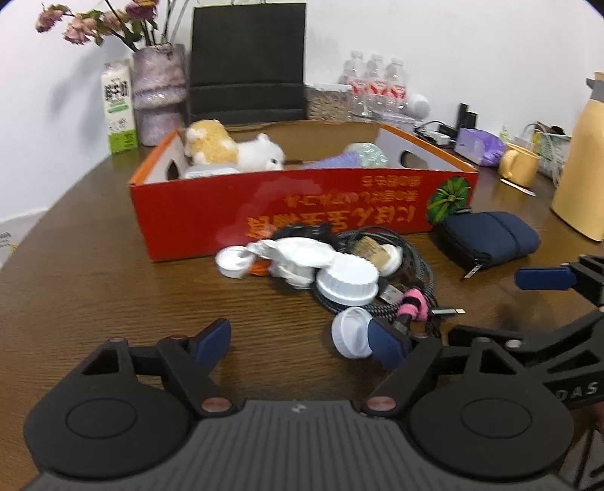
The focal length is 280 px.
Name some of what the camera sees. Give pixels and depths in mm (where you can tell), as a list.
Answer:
- navy zip pouch [491,238]: 224 mm
- yellow mug [517,170]: 463 mm
- red cardboard box [302,212]: 224 mm
- ribbed white cap [347,281]: 172 mm
- tan jug [585,159]

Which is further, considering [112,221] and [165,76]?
[165,76]

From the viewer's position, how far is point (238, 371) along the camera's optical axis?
149 millimetres

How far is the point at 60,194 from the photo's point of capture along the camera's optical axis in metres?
0.642

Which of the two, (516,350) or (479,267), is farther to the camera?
(479,267)

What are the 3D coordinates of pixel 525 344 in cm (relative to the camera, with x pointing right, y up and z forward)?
(10.3, -4.2, 9.3)

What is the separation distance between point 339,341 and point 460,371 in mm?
78

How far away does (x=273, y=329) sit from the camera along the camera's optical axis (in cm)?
17.5

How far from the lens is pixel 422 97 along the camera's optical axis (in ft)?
2.170

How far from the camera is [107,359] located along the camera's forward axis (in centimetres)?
7.8

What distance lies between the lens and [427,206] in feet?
0.837

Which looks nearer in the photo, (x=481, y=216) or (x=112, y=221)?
(x=481, y=216)

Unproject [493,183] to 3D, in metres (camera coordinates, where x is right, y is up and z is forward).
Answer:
(0.384, 0.137, 0.451)

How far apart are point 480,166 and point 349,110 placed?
0.345 metres

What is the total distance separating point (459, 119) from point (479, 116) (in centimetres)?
10.9

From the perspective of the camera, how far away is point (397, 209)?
9.77 inches

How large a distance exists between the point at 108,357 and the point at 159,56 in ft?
2.043

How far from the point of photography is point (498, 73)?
670mm
